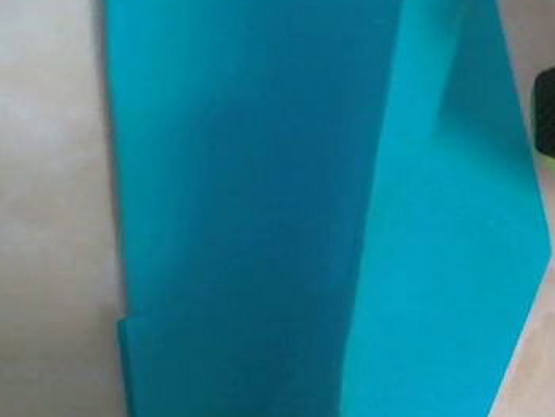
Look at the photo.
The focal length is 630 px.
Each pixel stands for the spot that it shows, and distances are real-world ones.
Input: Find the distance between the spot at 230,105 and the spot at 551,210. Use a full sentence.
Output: In the real scene, the spot at 230,105 and the spot at 551,210 are separated by 9.3 centimetres, point to point.
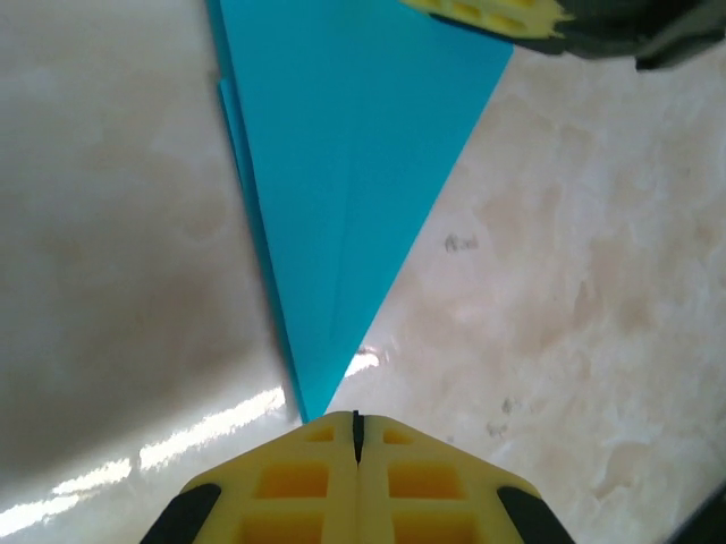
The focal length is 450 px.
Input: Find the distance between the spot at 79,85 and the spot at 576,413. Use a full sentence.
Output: In the real scene, the spot at 79,85 and the spot at 576,413 are separated by 21.5 centimetres, point to point.
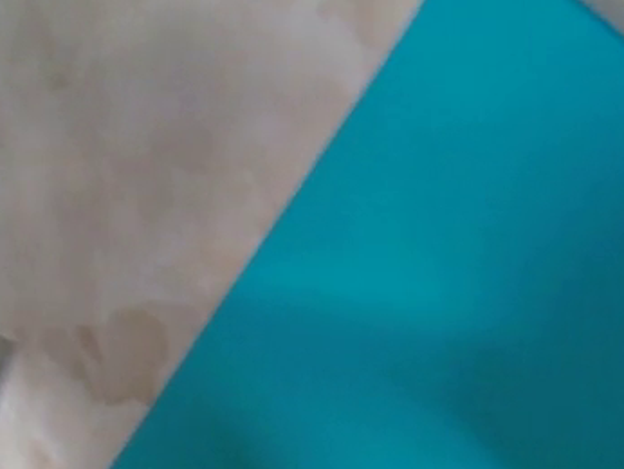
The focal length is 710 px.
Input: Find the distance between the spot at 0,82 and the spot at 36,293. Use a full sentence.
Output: In the real scene, the spot at 0,82 and the spot at 36,293 are separated by 6.5 centimetres, point to point.
